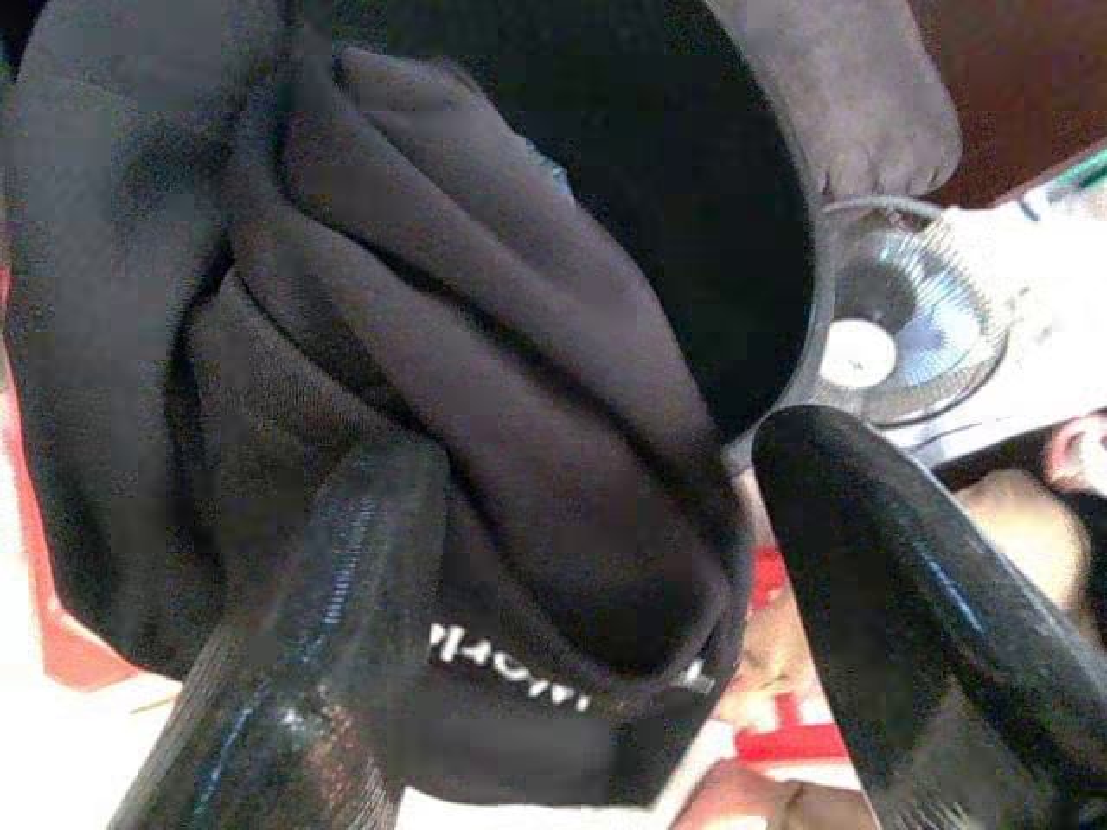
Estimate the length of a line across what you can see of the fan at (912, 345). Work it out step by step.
True size ≈ 25.3 cm
Edges: (901, 424), (932, 222)
Apparent size = √((932 - 901)² + (424 - 222)²) = 204 px
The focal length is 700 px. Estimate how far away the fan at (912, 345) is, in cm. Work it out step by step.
Depth = focal length × true size / apparent size = 700 × 25.3 / 204 = 86.8 cm
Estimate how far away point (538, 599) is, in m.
0.112
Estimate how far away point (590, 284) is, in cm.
11.7
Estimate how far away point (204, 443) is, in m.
0.127
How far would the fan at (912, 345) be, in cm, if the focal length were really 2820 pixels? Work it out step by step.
Depth = focal length × true size / apparent size = 2820 × 25.3 / 204 = 349.7 cm
